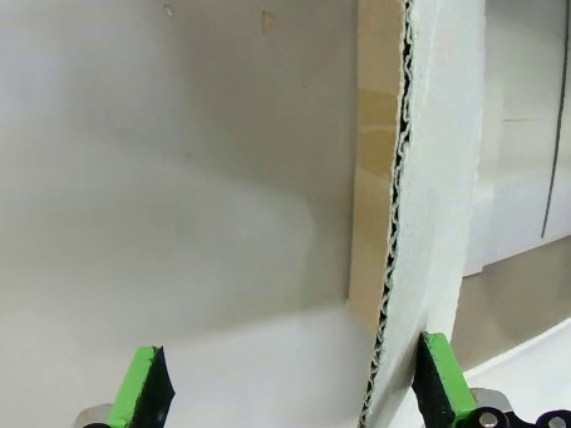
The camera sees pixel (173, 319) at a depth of 0.289 m.
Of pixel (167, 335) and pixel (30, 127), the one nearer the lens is pixel (30, 127).
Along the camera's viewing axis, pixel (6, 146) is 0.204 m out.
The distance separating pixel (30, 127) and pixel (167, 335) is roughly 0.160 m.
